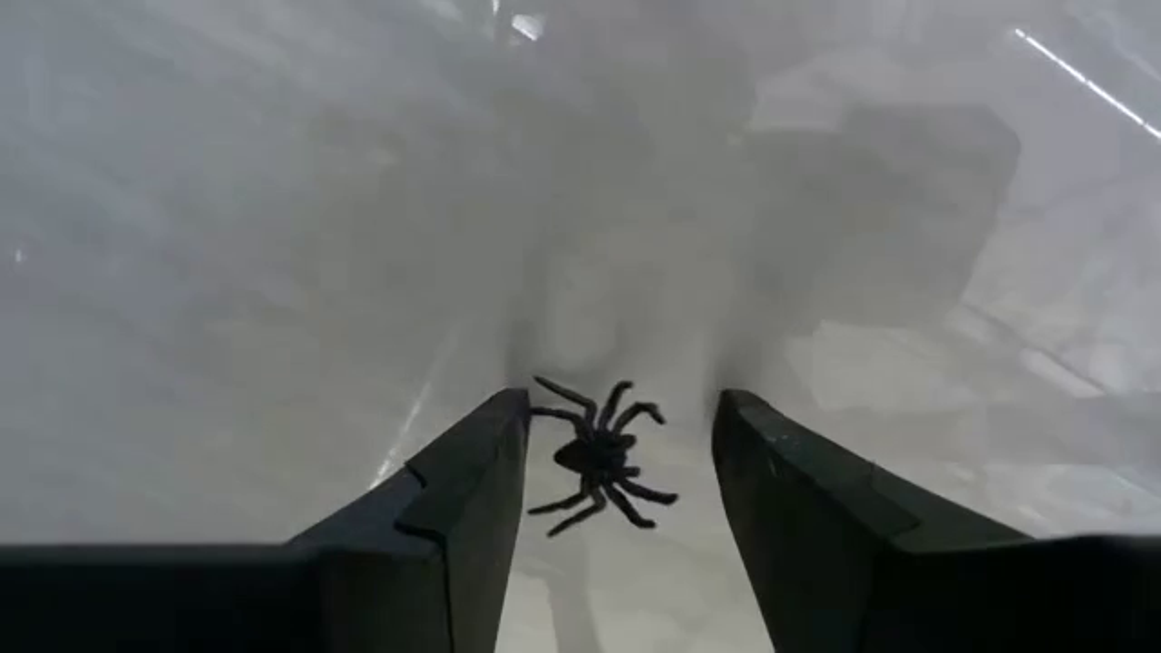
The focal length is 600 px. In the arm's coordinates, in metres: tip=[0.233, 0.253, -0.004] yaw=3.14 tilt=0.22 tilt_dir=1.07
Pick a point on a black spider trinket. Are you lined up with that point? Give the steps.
Black spider trinket: pixel (597, 456)
Going straight down, the gripper lands at: (632, 420)
Gap right in the image ≈ -0.006 m
Gap up in the image ≈ -0.008 m
Image right, in the arm's axes = (cos(yaw), sin(yaw)) = (cos(3.14), sin(3.14)) = (-1.000, 0.002)
Image up, in the arm's axes = (-sin(yaw), cos(yaw)) = (-0.002, -1.000)
Move = gap right × image right + gap up × image up = -0.006 × (-1.000, 0.002) + (-0.008) × (-0.002, -1.000) = (0.006, 0.008) m
Goal = tip + move = (0.233, 0.253) + (0.006, 0.008) = (0.239, 0.261) m
Length of the move = √(0.006² + 0.008²) = 0.010 m
Lined up (within 0.02 m)? 0.010 < 0.02, so yes
